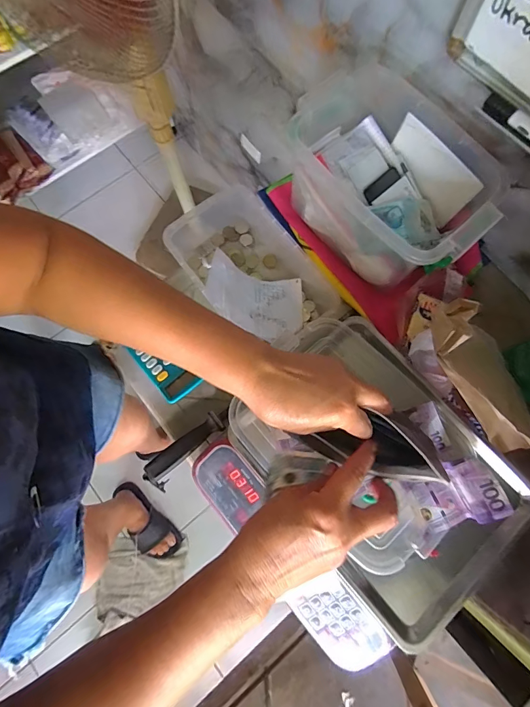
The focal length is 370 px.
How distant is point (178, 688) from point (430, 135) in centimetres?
67.2

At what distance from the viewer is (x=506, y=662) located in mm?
584

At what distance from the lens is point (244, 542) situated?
307 millimetres

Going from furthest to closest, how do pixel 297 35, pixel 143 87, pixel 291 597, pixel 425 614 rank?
pixel 143 87 → pixel 297 35 → pixel 291 597 → pixel 425 614

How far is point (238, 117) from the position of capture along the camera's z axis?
3.306 ft

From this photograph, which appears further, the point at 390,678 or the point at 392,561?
the point at 390,678

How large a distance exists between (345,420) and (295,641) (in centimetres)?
116.1

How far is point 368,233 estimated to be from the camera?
1.777ft

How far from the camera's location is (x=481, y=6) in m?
0.38

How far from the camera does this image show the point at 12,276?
0.881 ft

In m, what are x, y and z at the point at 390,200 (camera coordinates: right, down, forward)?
(0.193, -0.234, 0.552)

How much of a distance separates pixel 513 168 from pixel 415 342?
0.992 feet

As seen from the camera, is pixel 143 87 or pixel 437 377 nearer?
pixel 437 377

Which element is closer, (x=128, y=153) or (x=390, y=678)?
(x=390, y=678)

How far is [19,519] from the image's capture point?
1.001 feet

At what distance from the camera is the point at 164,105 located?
0.79 meters

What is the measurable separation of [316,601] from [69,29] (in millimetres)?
810

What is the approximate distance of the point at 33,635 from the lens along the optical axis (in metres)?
0.58

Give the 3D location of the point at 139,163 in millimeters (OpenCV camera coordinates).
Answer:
(-484, -741, 1441)

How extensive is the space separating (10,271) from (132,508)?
1031 millimetres

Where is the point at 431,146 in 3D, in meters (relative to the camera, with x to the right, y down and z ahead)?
(0.243, -0.301, 0.518)

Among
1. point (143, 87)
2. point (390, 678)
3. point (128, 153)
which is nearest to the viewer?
point (143, 87)

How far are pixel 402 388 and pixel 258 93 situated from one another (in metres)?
0.80
